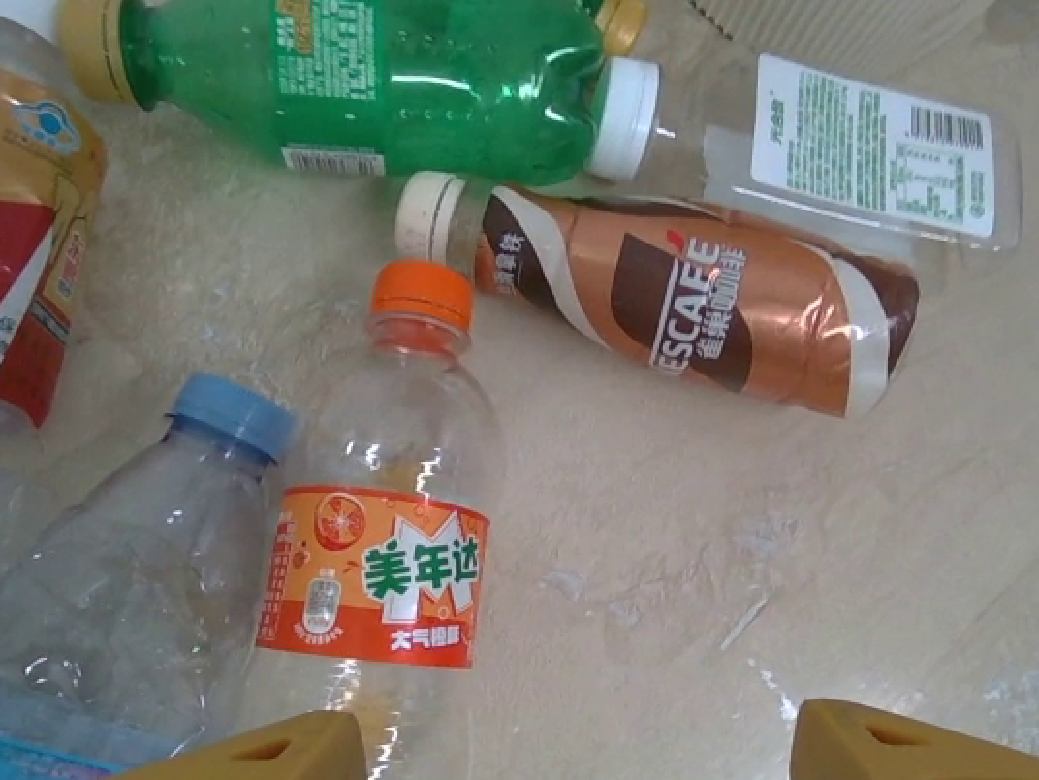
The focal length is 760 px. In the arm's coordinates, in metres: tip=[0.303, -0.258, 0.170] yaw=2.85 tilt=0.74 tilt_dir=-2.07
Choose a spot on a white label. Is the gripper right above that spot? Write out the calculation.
White label: at (865, 146)
Where the gripper would land: (479, 693)
Gap right in the picture: about 0.125 m
Gap up in the picture: about 0.186 m
Picture right, in the arm's axes = (cos(yaw), sin(yaw)) = (cos(2.85), sin(2.85)) = (-0.958, 0.287)
Picture up, in the arm's axes = (-sin(yaw), cos(yaw)) = (-0.287, -0.958)
Move = gap right * picture right + gap up * picture up = 0.125 * (-0.958, 0.287) + 0.186 * (-0.287, -0.958) = (-0.173, -0.142) m
New position = tip + move = (0.303, -0.258) + (-0.173, -0.142) = (0.130, -0.400) m
Distance to move = sqrt((-0.173)^2 + (-0.142)^2) = 0.224 m
Lined up (within 0.02 m)? 0.224 >= 0.02, so no
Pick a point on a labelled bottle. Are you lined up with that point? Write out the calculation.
Labelled bottle: at (101, 658)
Where the gripper would land: (479, 693)
Gap right in the picture: about -0.097 m
Gap up in the picture: about 0.009 m
Picture right, in the arm's axes = (cos(yaw), sin(yaw)) = (cos(2.85), sin(2.85)) = (-0.958, 0.287)
Picture up, in the arm's axes = (-sin(yaw), cos(yaw)) = (-0.287, -0.958)
Move = gap right * picture right + gap up * picture up = -0.097 * (-0.958, 0.287) + 0.009 * (-0.287, -0.958) = (0.090, -0.036) m
New position = tip + move = (0.303, -0.258) + (0.090, -0.036) = (0.393, -0.294) m
Distance to move = sqrt(0.090^2 + (-0.036)^2) = 0.097 m
Lined up (within 0.02 m)? 0.097 >= 0.02, so no
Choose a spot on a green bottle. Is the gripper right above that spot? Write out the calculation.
Green bottle: at (330, 86)
Where the gripper would land: (479, 693)
Gap right in the picture: about -0.054 m
Gap up in the picture: about 0.171 m
Picture right, in the arm's axes = (cos(yaw), sin(yaw)) = (cos(2.85), sin(2.85)) = (-0.958, 0.287)
Picture up, in the arm's axes = (-sin(yaw), cos(yaw)) = (-0.287, -0.958)
Move = gap right * picture right + gap up * picture up = -0.054 * (-0.958, 0.287) + 0.171 * (-0.287, -0.958) = (0.003, -0.179) m
New position = tip + move = (0.303, -0.258) + (0.003, -0.179) = (0.306, -0.437) m
Distance to move = sqrt(0.003^2 + (-0.179)^2) = 0.179 m
Lined up (within 0.02 m)? 0.179 >= 0.02, so no
